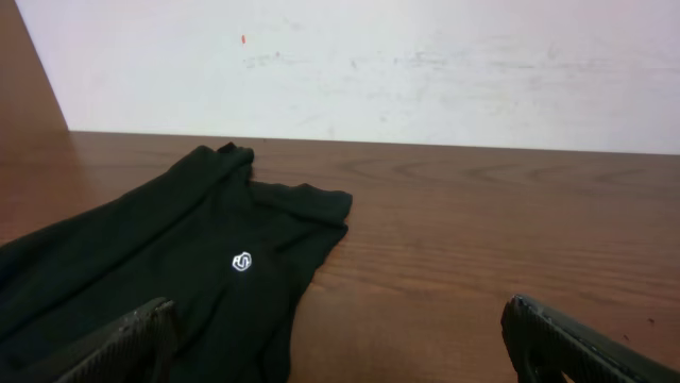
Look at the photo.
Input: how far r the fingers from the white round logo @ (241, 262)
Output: Around 23.0cm.
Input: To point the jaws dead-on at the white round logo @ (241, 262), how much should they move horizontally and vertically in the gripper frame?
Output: Left 8.9cm / down 11.8cm.
